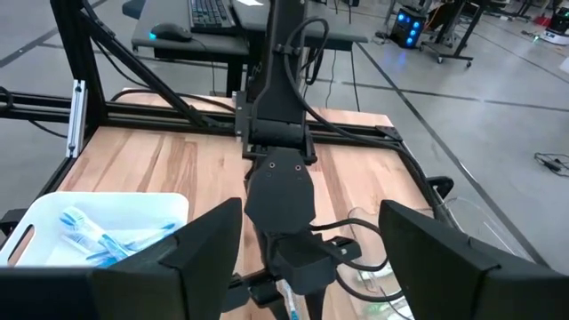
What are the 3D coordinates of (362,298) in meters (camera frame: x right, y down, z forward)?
(0.112, 0.200, 0.418)

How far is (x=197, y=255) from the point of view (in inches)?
2.55

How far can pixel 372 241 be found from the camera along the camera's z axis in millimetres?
529

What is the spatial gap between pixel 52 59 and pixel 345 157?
3158mm

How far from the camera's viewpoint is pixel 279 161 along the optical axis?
10.16 inches

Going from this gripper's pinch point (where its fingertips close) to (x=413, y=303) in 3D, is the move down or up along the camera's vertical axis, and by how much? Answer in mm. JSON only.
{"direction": "down", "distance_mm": 23}

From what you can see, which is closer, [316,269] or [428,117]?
[316,269]

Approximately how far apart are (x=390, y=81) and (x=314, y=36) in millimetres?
2962

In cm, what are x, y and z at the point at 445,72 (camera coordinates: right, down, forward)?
(238.9, -132.7, 426.4)

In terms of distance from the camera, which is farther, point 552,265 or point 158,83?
point 552,265

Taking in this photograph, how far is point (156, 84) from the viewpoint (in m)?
0.596

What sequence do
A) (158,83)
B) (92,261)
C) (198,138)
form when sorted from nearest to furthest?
1. (92,261)
2. (158,83)
3. (198,138)

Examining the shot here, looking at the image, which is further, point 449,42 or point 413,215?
point 449,42

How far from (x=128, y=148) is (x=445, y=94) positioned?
3891 mm

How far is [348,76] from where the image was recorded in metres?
3.501

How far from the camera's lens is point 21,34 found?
2.918 meters

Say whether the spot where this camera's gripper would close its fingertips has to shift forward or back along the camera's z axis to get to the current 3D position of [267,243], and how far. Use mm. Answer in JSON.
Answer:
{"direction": "forward", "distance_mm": 208}

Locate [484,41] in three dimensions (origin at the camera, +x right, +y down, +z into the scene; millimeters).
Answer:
(3918, -2371, 5628)

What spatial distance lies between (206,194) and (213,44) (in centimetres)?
61.5

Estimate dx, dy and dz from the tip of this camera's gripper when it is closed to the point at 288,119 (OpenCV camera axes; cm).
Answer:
(-0.7, -6.7, 22.3)

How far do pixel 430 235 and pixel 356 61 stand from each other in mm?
4238

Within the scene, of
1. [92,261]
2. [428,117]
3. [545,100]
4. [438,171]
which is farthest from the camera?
[545,100]

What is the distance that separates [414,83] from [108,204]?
397.2 centimetres

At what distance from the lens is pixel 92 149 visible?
575mm

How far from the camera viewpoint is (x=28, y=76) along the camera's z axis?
2.369 m

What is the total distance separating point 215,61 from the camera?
965mm

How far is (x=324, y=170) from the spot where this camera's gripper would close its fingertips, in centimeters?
55.9
